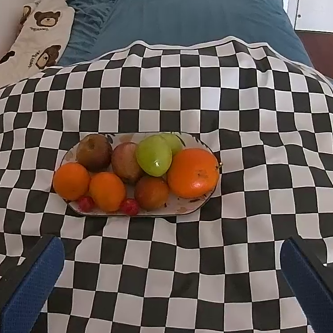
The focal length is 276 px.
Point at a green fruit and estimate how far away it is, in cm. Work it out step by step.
Position in the image: (154, 155)
Edge pixels: (150, 135), (160, 176)
Apparent size = √((160 - 150)² + (176 - 135)²) = 42 px
Physical size ≈ 6.3 cm
Distance = focal length · physical size / apparent size = 276 · 6.3 / 42 = 41.4 cm
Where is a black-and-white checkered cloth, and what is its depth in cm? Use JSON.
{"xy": [173, 304], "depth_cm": 33.7}
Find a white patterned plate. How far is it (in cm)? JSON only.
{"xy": [187, 209], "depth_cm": 43.3}
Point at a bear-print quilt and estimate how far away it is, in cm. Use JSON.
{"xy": [31, 45], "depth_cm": 120.2}
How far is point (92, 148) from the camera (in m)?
0.441
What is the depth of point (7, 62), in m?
1.136
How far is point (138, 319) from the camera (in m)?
0.327
